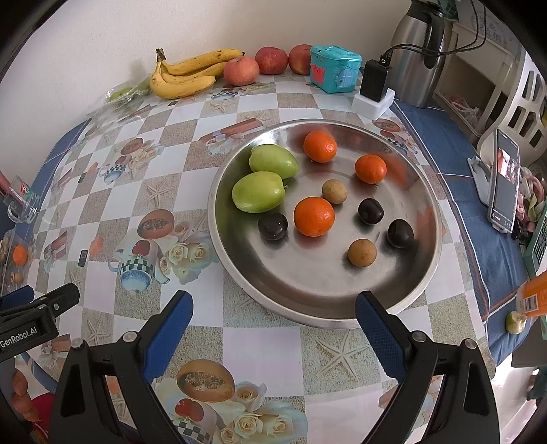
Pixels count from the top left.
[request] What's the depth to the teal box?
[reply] 10.3 in
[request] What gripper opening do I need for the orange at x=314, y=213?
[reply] 1.4 in
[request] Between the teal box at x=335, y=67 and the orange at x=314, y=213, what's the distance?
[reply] 11.6 in
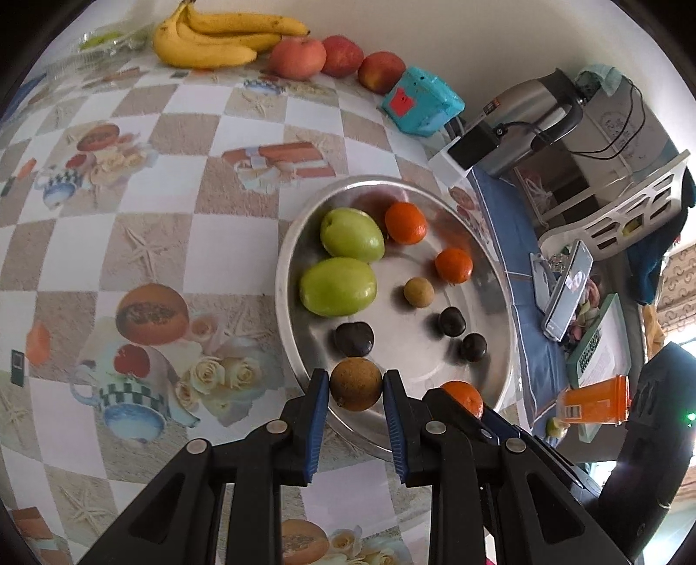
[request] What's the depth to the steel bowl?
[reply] 8.5 in
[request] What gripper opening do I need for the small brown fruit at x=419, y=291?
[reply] 1.0 in
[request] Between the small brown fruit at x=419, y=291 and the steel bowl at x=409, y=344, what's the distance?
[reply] 1.7 in
